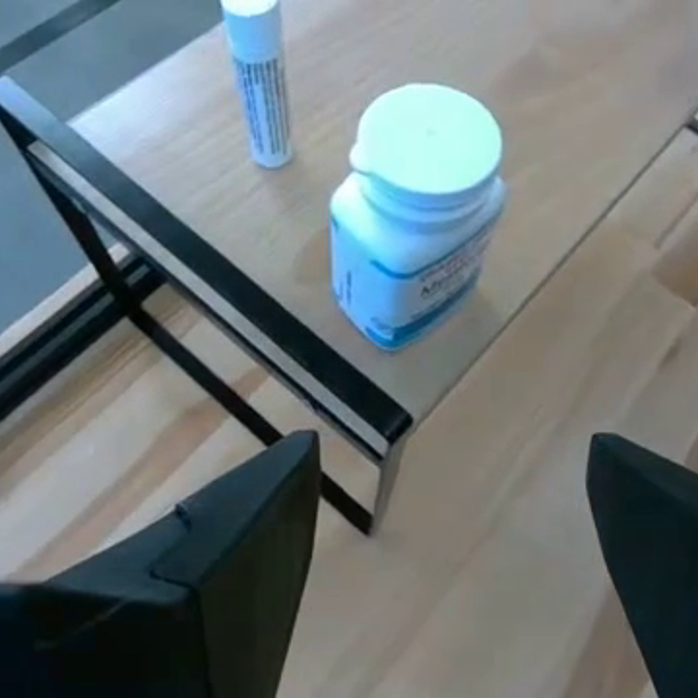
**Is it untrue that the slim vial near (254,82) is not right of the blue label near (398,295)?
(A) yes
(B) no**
B

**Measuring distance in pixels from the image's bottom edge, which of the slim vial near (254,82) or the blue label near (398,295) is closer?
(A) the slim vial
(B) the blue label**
B

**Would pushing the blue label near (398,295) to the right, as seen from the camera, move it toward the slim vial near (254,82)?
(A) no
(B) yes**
A

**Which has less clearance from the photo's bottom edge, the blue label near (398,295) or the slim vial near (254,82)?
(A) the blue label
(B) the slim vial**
A

